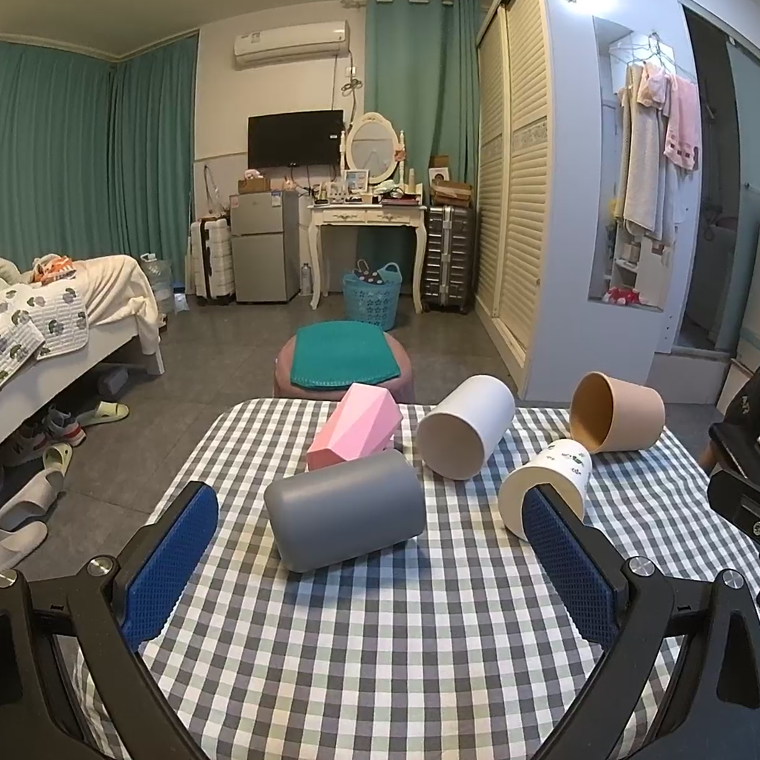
Is it the tan cup at x=618, y=413 or the grey cup at x=346, y=519 that's closer to the camera?
A. the grey cup B. the tan cup
A
Which one is more distant from the lens: the plain white cup at x=467, y=429 or the checked table at x=383, y=636?
A. the plain white cup B. the checked table
A
Looking at this photo, what's the depth of the pink faceted cup at x=355, y=429?
A. 0.33 m B. 0.09 m C. 0.22 m D. 0.14 m
A
Report the point-to-point distance between the checked table at x=383, y=636 and the tan cup at x=618, y=413.
A. 0.29 m B. 0.14 m C. 0.59 m
A
How far away does the green cushion at x=346, y=361 sit from the point where this was shot?
A. 0.68 m B. 1.39 m C. 0.33 m D. 0.16 m
A
Not the length, the width: how wide is the plain white cup at x=467, y=429?
A. 0.18 m B. 0.11 m C. 0.06 m D. 0.30 m
C
